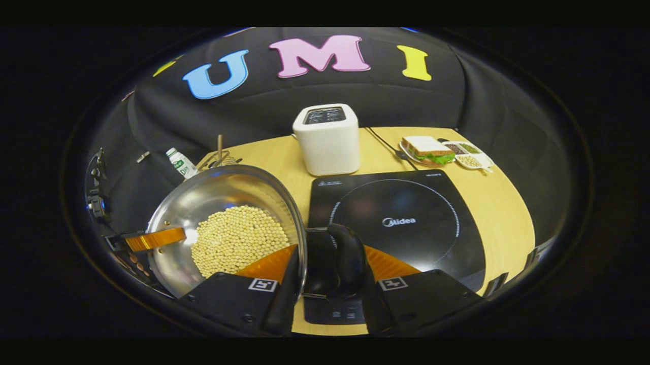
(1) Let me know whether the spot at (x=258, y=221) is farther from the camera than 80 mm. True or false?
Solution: True
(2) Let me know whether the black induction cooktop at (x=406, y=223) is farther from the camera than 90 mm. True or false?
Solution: True
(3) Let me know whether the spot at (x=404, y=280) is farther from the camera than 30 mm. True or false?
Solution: True
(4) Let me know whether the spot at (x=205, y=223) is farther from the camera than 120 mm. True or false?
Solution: True
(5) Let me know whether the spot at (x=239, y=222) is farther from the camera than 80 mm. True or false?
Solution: True
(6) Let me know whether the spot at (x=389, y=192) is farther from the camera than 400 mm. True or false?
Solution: False
